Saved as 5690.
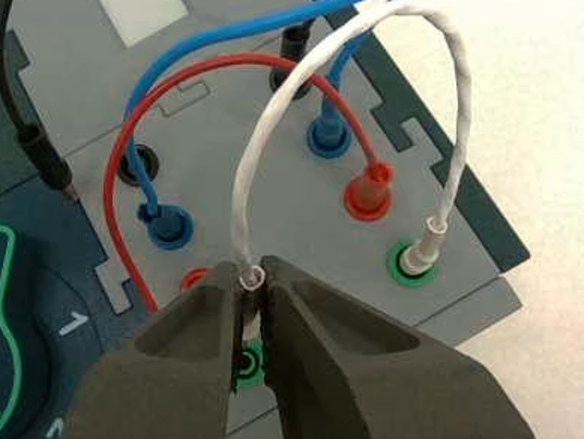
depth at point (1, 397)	17 centimetres
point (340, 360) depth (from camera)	9 centimetres
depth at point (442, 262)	20 centimetres
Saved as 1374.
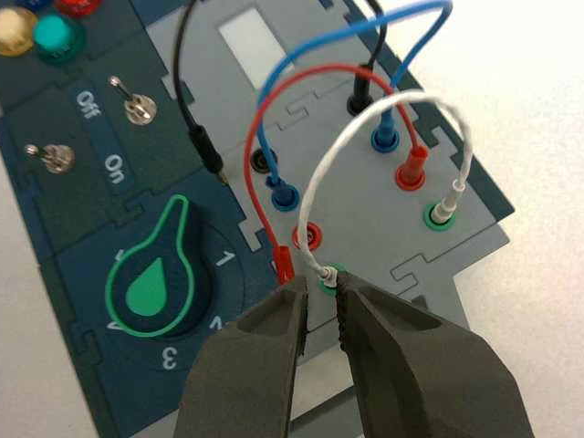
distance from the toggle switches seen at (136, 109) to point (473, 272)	22 centimetres
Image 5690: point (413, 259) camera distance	18 centimetres
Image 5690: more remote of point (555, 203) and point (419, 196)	point (555, 203)
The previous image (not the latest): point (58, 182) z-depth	18 centimetres
